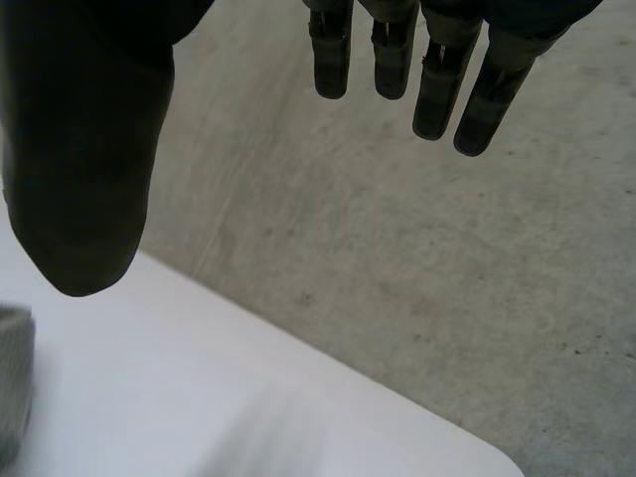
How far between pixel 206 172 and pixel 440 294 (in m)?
0.47

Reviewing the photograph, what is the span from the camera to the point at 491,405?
666mm

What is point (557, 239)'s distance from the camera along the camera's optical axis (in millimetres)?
619

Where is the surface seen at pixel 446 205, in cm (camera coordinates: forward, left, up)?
(64.7, -21.8, 5.0)

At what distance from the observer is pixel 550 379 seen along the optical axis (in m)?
0.64

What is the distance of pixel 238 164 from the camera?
709 millimetres

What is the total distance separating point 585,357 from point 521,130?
1.250 feet

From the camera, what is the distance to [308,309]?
0.71 metres

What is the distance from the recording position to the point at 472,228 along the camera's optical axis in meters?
0.64

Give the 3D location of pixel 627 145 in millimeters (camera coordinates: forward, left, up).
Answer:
(589, -475, 136)

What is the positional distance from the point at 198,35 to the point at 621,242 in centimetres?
78.7

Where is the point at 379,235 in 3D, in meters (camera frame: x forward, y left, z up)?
(0.673, -0.111, 0.000)

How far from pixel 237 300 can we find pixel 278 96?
1.237 feet

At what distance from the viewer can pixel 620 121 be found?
0.59 metres

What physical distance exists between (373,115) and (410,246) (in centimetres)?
23.0

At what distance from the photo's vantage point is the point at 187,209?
0.74 metres

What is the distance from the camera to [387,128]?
654mm

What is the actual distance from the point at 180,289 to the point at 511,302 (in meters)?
0.56
